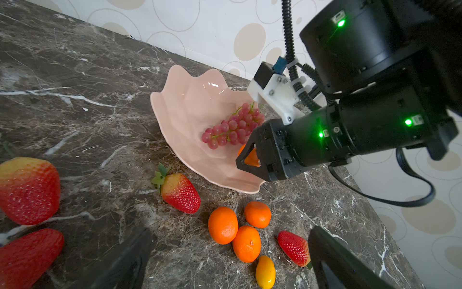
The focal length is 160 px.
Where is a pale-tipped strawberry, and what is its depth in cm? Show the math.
Location: (178, 193)
Edges: (154, 177), (200, 203)
Apparent span = √((200 - 154)² + (203 - 177)²) = 53 px
True span ≈ 7.1 cm
Depth = focal length · true span / apparent span = 160 · 7.1 / 53 = 21.4 cm
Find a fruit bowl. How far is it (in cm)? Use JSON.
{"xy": [195, 101], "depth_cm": 32.6}
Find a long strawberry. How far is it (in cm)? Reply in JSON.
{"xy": [42, 241], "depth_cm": 13.7}
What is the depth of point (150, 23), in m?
0.381
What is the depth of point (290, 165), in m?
0.181
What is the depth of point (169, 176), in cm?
21.4
